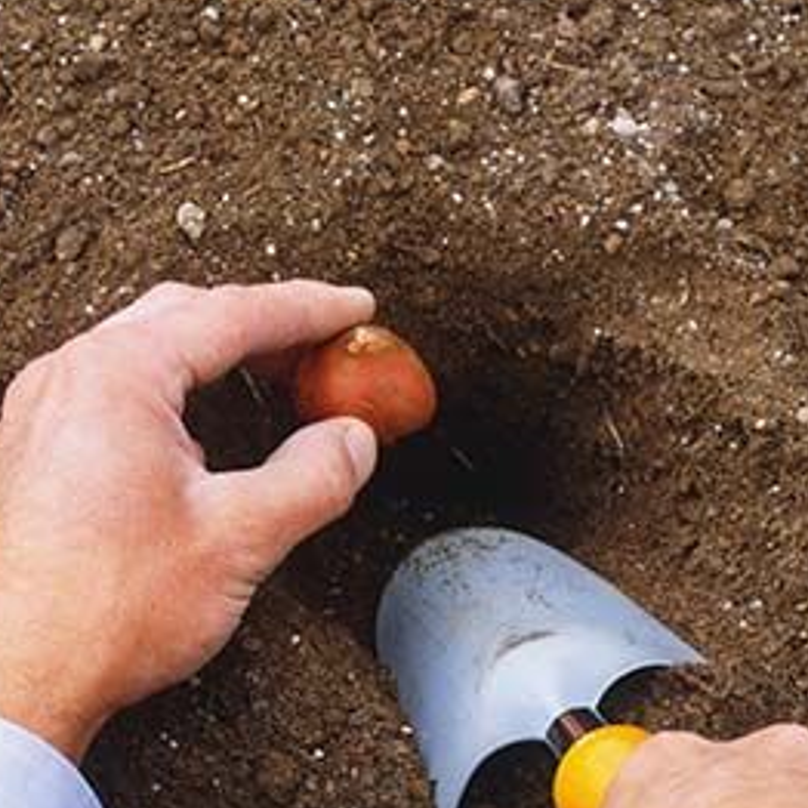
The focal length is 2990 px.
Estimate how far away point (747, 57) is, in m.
1.142
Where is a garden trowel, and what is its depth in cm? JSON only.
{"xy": [516, 661], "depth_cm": 103.5}
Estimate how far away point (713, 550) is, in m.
1.090
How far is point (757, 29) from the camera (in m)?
1.148
